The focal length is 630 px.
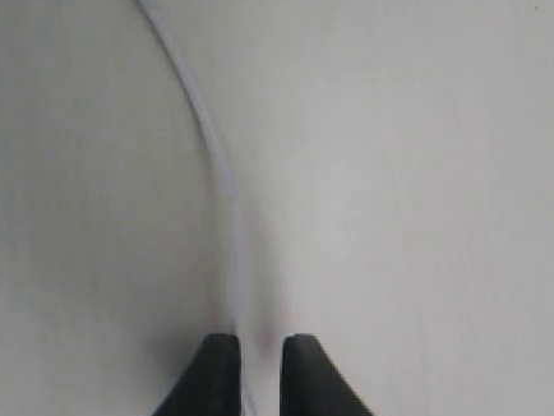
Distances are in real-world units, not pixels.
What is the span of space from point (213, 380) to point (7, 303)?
43mm

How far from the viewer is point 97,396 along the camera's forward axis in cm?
11.8

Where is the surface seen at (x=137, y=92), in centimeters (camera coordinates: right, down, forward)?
(-2.8, -2.4, 12.7)

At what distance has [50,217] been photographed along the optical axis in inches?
4.62

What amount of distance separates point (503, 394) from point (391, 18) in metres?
0.099

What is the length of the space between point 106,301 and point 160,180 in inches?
1.04

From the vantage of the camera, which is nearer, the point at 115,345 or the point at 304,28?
the point at 115,345

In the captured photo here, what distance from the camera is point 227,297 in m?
0.131

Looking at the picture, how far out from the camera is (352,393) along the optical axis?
94 millimetres

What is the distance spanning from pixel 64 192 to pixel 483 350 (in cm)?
10.8

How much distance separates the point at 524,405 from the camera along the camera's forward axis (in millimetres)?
164

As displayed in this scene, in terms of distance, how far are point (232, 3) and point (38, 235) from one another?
0.065 m

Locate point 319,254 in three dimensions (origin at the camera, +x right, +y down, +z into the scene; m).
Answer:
(0.010, 0.011, 0.142)

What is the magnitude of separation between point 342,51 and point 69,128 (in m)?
0.067

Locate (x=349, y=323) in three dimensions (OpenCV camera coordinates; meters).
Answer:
(0.016, 0.026, 0.144)

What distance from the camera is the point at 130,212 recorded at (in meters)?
0.124

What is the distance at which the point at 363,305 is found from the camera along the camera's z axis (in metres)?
0.146

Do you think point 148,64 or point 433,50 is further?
point 433,50

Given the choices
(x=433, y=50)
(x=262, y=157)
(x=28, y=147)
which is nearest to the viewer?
(x=28, y=147)

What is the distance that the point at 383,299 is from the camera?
14.9 centimetres

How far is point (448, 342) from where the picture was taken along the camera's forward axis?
156mm

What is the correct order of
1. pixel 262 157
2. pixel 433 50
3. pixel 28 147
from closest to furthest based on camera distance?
1. pixel 28 147
2. pixel 262 157
3. pixel 433 50

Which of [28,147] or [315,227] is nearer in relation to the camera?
[28,147]
